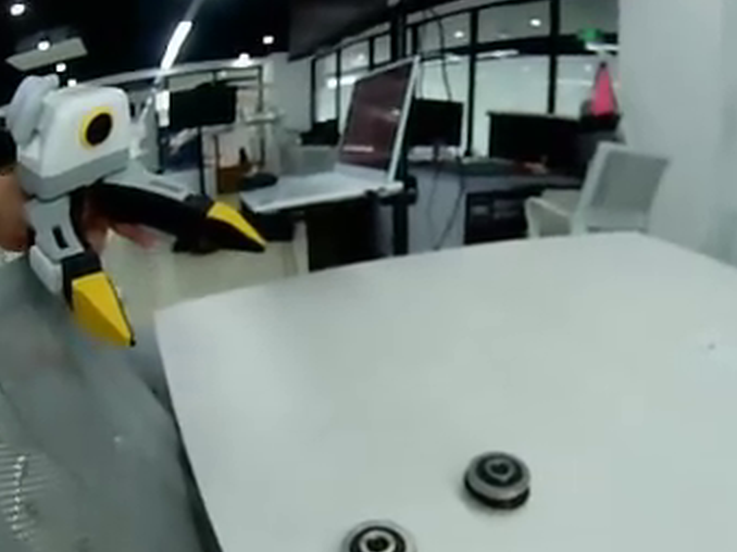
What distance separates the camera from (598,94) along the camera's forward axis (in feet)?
7.080

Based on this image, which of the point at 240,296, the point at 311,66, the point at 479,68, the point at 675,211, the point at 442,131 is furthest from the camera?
the point at 311,66

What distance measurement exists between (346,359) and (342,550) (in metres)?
0.244

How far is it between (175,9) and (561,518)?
14.961 feet

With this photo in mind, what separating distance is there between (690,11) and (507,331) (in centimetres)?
225.7

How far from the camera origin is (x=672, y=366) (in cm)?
42.9

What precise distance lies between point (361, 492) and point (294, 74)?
5.253m

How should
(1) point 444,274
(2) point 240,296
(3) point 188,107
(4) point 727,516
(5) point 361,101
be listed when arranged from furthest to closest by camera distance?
(3) point 188,107 → (5) point 361,101 → (1) point 444,274 → (2) point 240,296 → (4) point 727,516

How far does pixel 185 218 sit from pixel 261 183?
0.710 metres

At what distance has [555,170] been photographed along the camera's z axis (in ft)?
8.171

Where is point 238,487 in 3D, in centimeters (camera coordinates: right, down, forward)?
(-9.3, 14.0, 28.1)

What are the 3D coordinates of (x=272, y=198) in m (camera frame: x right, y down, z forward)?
(-0.169, -0.140, 0.798)

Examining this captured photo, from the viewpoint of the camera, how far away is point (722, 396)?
1.198 feet

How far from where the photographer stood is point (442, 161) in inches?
99.95

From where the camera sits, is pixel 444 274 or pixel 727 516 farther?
pixel 444 274

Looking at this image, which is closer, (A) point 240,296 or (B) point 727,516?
(B) point 727,516

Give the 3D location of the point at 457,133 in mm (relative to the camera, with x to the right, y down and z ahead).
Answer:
(536, -916, 2782)

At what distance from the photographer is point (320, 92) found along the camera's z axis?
5.019 m

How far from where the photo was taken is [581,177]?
7.758ft

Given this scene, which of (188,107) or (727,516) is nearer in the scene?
(727,516)

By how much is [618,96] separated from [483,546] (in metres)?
2.489

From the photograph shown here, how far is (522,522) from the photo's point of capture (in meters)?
0.244

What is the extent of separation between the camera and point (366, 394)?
0.390 meters
